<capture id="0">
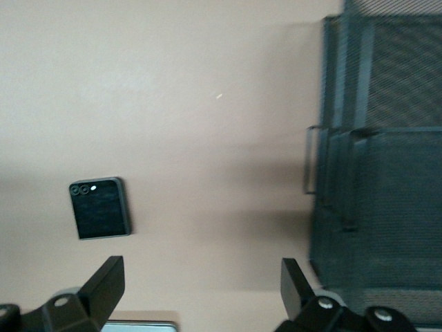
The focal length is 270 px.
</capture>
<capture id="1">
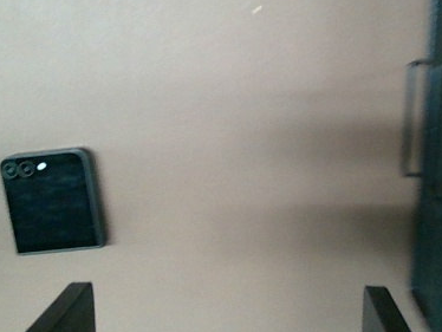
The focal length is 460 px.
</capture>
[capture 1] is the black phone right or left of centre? Left
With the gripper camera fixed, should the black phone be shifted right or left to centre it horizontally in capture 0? Right
